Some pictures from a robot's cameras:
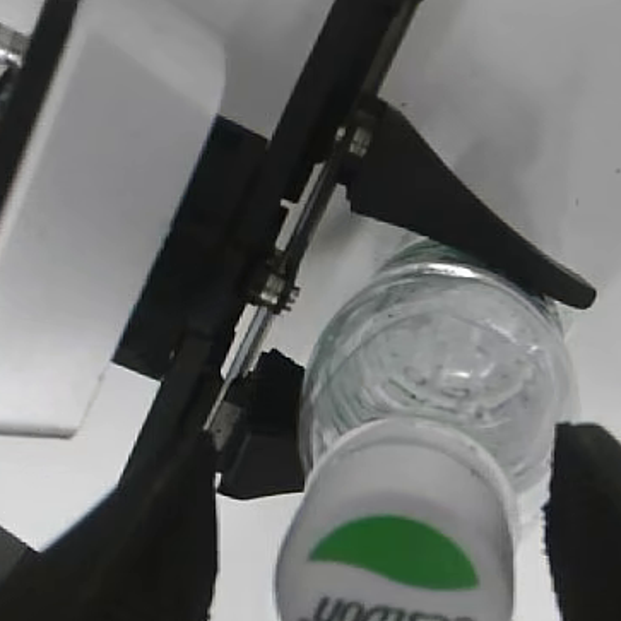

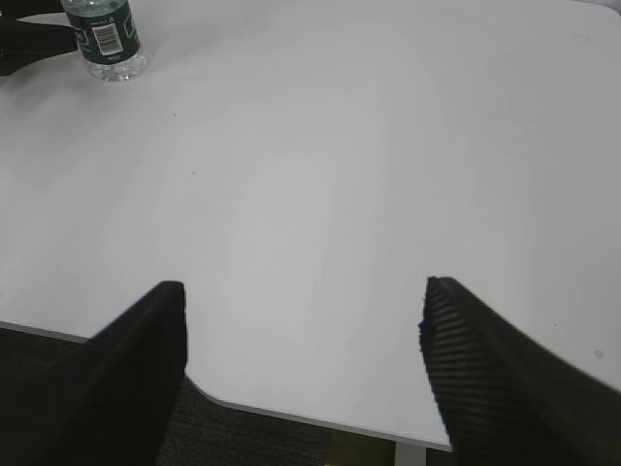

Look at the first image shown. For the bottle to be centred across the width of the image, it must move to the left.
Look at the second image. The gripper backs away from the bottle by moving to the right.
